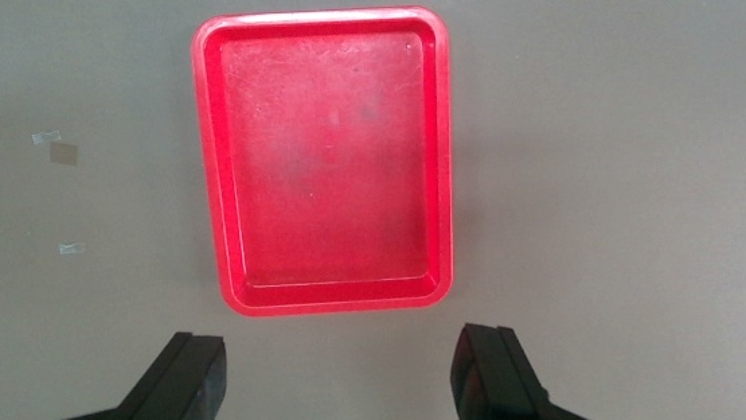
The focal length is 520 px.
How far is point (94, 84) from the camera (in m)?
0.561
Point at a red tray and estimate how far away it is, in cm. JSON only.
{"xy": [324, 104], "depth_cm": 57.2}
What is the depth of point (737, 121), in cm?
59.1
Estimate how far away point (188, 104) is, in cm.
56.9
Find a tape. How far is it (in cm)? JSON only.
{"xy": [40, 137], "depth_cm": 57.2}
